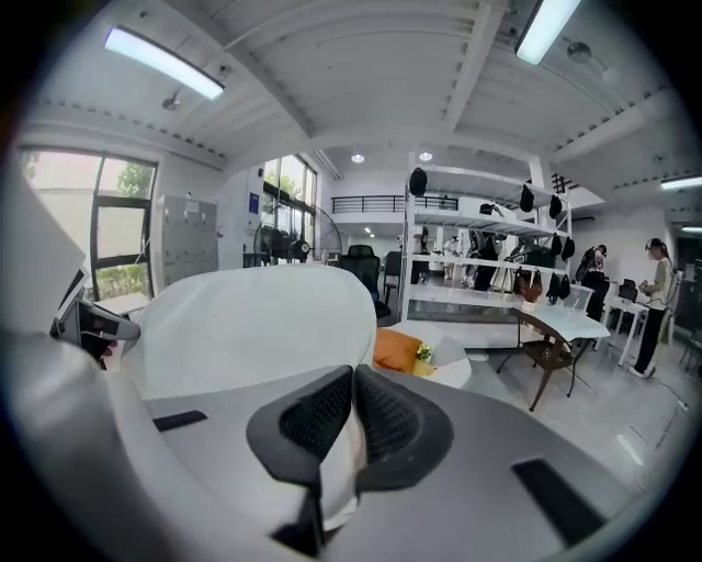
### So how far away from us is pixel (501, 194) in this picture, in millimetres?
About 1769 millimetres.

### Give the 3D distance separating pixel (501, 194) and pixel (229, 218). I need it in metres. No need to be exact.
Estimated: 4.88 metres.

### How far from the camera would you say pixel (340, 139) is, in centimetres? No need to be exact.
Depth: 233 centimetres.

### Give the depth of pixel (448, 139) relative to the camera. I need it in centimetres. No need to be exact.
I'd estimate 200 centimetres.

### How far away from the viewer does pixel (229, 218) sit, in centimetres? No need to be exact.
That's 293 centimetres.

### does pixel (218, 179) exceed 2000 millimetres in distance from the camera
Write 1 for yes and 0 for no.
1

